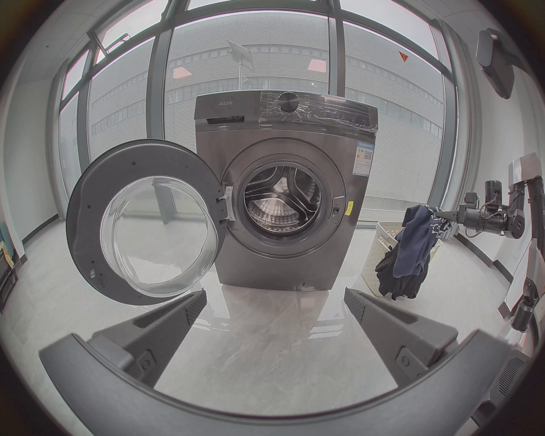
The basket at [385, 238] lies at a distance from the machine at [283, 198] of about fifty-seven centimetres.
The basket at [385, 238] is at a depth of sixty centimetres.
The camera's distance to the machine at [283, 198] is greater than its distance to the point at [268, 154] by thirty-seven centimetres.
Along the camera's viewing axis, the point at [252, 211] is eighty-three centimetres out.
